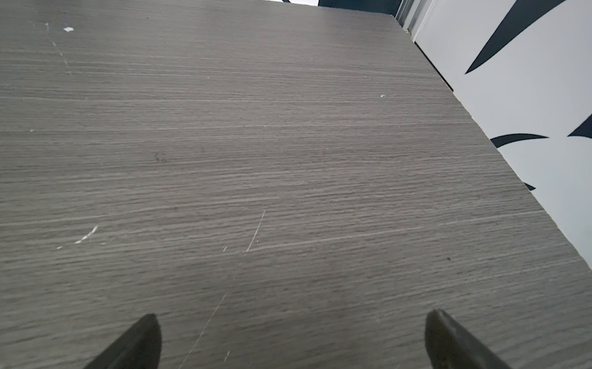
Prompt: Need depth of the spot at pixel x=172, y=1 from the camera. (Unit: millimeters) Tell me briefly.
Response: Maybe 319 mm.

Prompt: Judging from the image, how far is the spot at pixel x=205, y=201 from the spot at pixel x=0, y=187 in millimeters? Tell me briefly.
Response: 113 mm

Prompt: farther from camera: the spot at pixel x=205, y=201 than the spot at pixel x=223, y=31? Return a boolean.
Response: False

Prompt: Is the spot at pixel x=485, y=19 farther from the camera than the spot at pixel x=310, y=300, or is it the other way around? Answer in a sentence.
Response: The spot at pixel x=485, y=19 is farther.

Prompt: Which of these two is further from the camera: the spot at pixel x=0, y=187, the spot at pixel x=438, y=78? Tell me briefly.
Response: The spot at pixel x=438, y=78, I'd say.

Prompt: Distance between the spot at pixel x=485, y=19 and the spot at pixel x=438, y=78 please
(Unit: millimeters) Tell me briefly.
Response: 94 mm or so.

